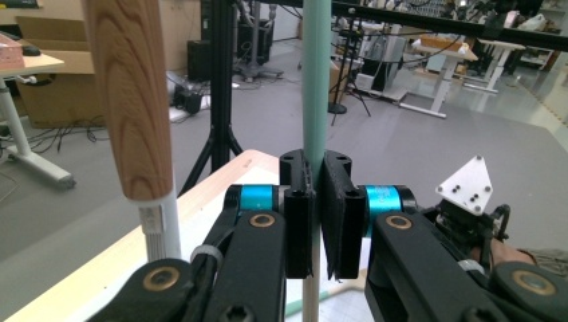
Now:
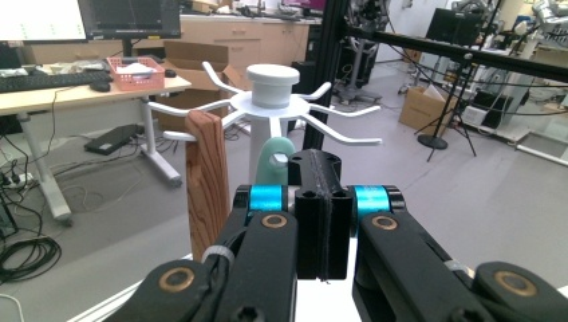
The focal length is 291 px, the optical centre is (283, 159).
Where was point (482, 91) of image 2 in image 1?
[368, 59]
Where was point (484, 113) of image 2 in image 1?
[372, 78]
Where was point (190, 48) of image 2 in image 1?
[57, 26]
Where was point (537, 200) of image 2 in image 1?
[419, 145]
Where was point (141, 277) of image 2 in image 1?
[36, 297]
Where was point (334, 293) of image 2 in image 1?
hidden
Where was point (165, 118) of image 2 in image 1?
[38, 114]
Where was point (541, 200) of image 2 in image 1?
[422, 145]
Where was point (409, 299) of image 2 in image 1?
on the gripper
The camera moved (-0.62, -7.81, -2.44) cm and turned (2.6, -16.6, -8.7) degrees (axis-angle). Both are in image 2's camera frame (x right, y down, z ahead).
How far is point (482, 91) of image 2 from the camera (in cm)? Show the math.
In image 1: (368, 59)
Lens distortion: small
Without the rotation = (368, 59) rotated by (-2.6, 16.6, 8.7) degrees = (485, 83)
Parallax in y = 83 - 91 = -8 px, too small to triangulate
Depth by eye: about 305.3 cm
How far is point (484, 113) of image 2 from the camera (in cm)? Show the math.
In image 1: (372, 78)
Lens distortion: small
Without the rotation = (372, 78) rotated by (-2.6, 16.6, 8.7) degrees = (487, 104)
Parallax in y = 104 - 113 = -9 px, too small to triangulate
Depth by eye: about 299.0 cm
